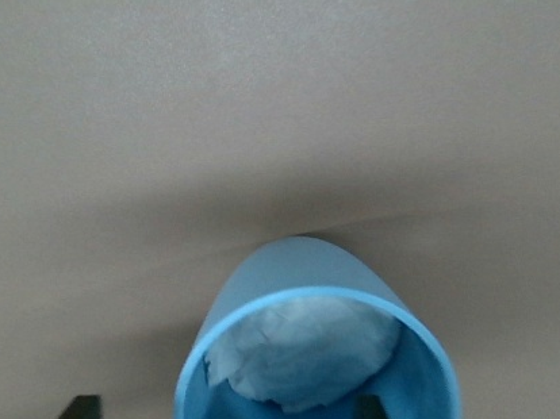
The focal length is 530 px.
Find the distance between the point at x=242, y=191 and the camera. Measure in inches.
~9.2 in

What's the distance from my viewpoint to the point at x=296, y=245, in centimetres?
~21.6 cm

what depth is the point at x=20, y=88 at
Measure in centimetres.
~22.2 cm

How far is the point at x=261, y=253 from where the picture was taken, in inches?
~8.6 in

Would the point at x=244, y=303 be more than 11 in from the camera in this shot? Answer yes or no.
no

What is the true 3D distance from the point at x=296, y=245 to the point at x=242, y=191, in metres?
~0.037 m

